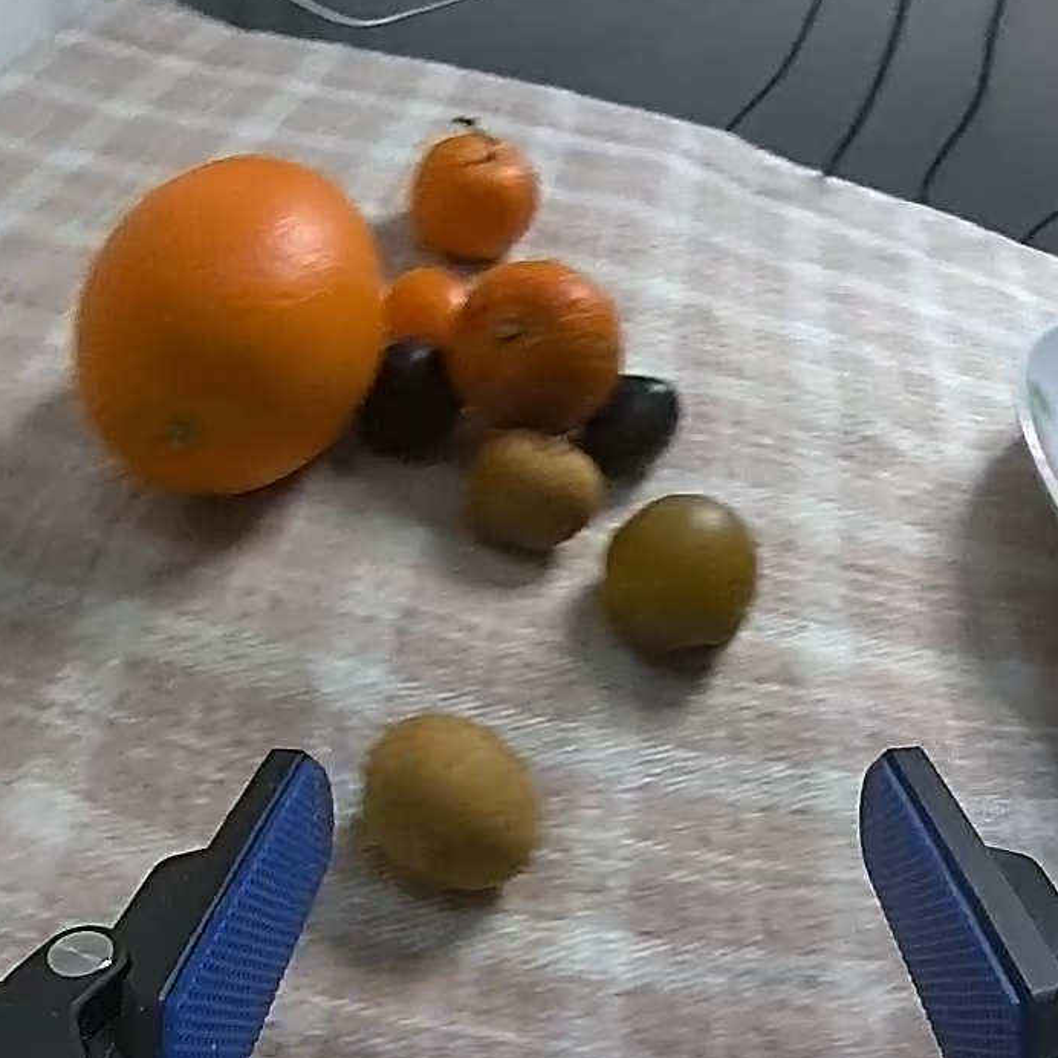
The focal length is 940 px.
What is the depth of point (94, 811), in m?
0.13
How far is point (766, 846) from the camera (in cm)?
16.4
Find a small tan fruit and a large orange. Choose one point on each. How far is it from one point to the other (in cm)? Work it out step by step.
Small tan fruit: at (451, 809), depth ~ 13.1 cm
Large orange: at (231, 298), depth ~ 15.1 cm
Gap in the image plane ~ 9.0 cm
Depth gap = 15.1 - 13.1 = 2.0 cm
Total distance = sqrt(gap in the image plane**2 + depth gap**2) = sqrt(9.0**2 + 2.0**2) = 9.2 cm
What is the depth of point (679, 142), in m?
0.34
